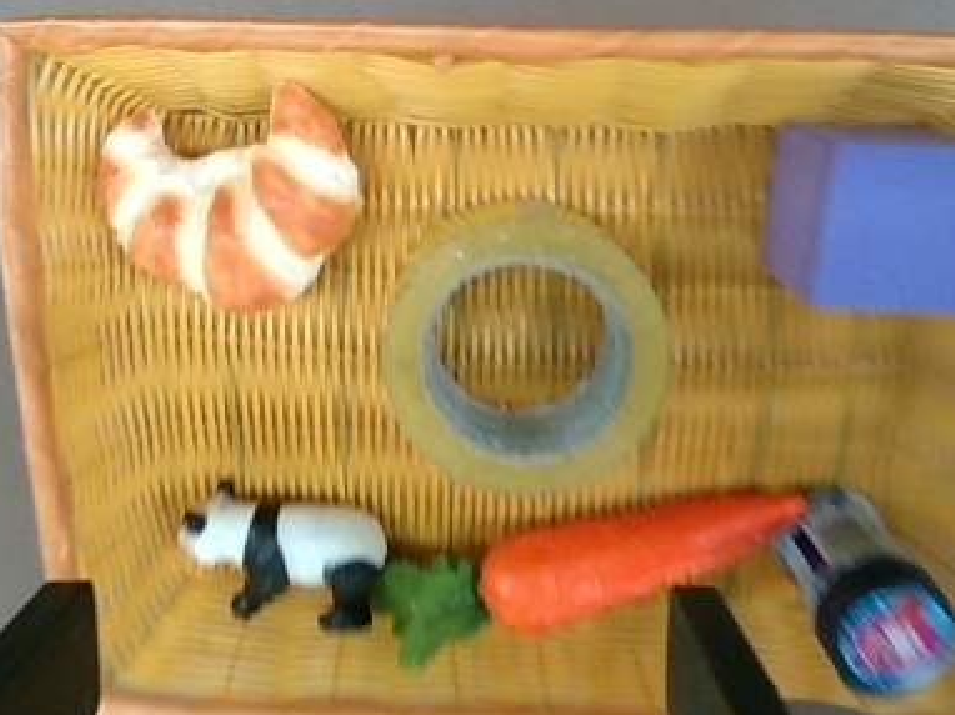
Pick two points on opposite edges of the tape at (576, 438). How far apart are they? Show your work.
Real size ~ 10.8 cm
Edges: (386, 347), (668, 347)
Apparent size = 668 - 386 = 282 px
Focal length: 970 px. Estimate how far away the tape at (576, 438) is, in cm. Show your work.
Depth = focal length * real size / apparent size = 970 * 10.8 / 282 = 37.1 cm
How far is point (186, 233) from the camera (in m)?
0.37
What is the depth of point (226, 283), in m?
0.37
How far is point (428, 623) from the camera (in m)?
0.41
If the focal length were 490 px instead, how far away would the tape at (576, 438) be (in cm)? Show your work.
Depth = focal length * real size / apparent size = 490 * 10.8 / 282 = 18.8 cm
